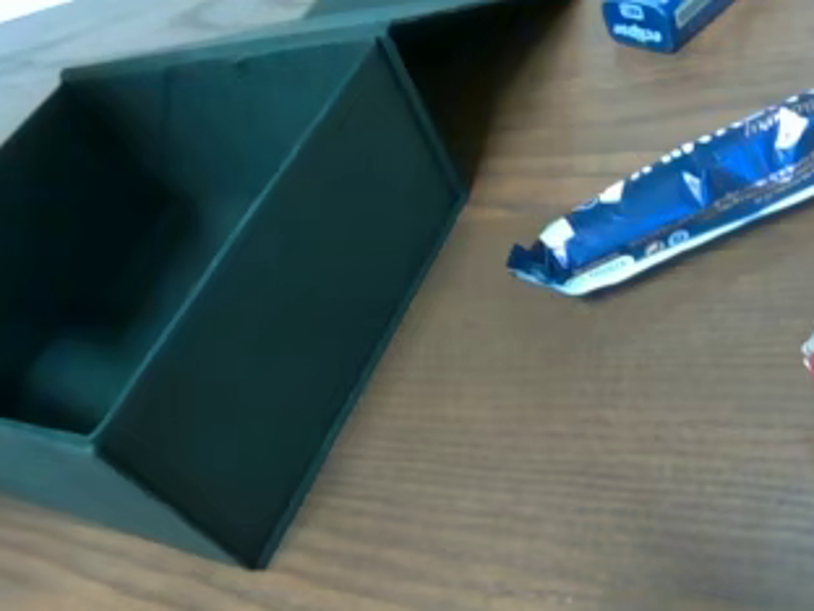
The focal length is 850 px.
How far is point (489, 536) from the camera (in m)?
0.258
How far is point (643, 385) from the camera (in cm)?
27.0
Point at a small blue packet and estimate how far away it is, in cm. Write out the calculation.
Pixel: (804, 147)
Endpoints: (704, 137), (742, 226)
Size in the image = sqrt((742 - 704)**2 + (226 - 137)**2) = 97 px
Physical size ~ 3.2 cm
Depth = focal length * physical size / size in the image = 850 * 3.2 / 97 = 28.0 cm
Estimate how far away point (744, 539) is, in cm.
22.6
